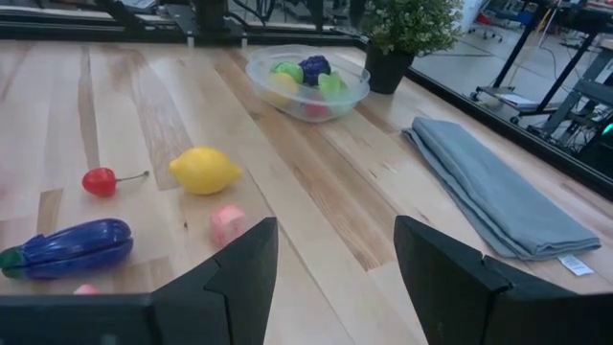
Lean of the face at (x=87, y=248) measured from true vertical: 45 degrees
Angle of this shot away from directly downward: 53 degrees
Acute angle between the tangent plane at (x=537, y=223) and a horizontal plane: 2 degrees
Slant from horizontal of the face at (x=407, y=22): 77 degrees
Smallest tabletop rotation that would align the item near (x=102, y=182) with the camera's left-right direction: 12 degrees
